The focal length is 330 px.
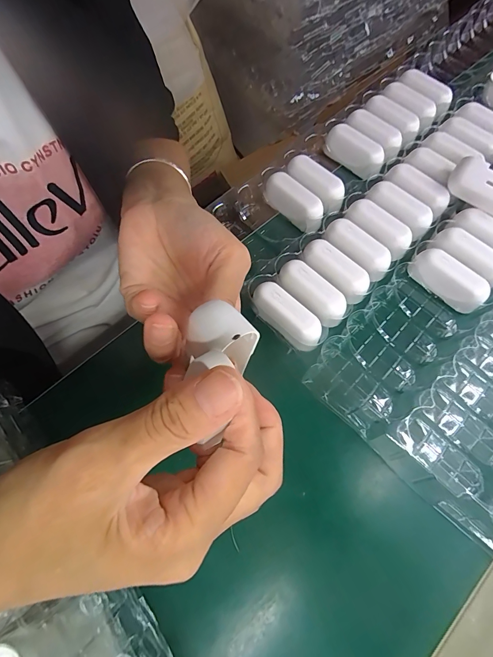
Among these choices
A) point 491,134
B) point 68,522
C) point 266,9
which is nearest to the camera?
point 68,522

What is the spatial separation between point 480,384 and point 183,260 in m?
0.248

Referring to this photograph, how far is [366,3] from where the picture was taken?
70.4 cm

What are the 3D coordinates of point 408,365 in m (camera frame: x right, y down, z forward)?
(0.131, 0.030, 0.266)

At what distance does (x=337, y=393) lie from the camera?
255mm

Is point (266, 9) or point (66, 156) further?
point (266, 9)

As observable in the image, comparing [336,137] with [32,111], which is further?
[336,137]

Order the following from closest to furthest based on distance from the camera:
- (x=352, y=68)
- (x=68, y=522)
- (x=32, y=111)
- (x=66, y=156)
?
(x=68, y=522)
(x=32, y=111)
(x=66, y=156)
(x=352, y=68)

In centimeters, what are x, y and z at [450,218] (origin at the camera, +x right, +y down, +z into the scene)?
(18.4, -9.9, 29.7)

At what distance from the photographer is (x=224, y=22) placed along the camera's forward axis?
766 millimetres

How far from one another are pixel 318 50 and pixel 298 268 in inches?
28.70

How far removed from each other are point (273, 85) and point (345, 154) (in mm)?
623

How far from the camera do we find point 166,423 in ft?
0.357

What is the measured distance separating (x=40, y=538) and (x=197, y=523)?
4.9 cm

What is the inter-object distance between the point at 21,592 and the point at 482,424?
0.287 meters

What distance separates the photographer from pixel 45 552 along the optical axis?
0.343ft

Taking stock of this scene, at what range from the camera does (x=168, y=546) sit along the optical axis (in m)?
0.111

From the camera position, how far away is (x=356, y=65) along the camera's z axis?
2.702 ft

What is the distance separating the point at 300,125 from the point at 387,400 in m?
0.789

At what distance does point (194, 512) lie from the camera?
0.386ft

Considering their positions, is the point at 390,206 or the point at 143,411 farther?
the point at 390,206

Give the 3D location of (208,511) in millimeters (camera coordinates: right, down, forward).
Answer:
(-14, 66, 119)

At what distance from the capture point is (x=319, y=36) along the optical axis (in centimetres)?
69.0
